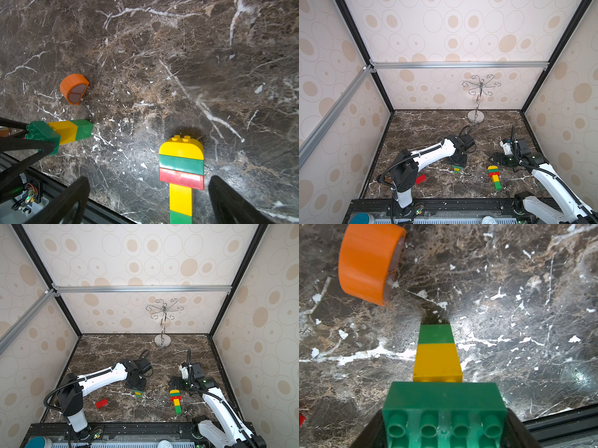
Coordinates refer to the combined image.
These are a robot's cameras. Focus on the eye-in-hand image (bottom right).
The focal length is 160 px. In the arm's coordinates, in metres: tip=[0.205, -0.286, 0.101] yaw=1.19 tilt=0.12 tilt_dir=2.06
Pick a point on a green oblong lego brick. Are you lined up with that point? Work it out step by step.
Green oblong lego brick: at (445, 407)
Going straight down, the gripper lands at: (442, 418)
Error right in the image ≈ 0.000 m
Error up in the image ≈ 0.018 m
Image right, in the arm's axes = (cos(yaw), sin(yaw)) = (cos(1.19), sin(1.19)) = (0.372, 0.928)
Image up, in the arm's axes = (-sin(yaw), cos(yaw)) = (-0.928, 0.372)
Move = error right * image right + error up * image up = 0.000 * (0.372, 0.928) + 0.018 * (-0.928, 0.372) = (-0.017, 0.007) m
Target = tip + move = (0.205, -0.286) + (-0.017, 0.007) = (0.188, -0.279) m
Length of the move = sqrt((-0.017)^2 + 0.007^2) = 0.018 m
Lined up (within 0.02 m)? 0.018 < 0.02, so yes
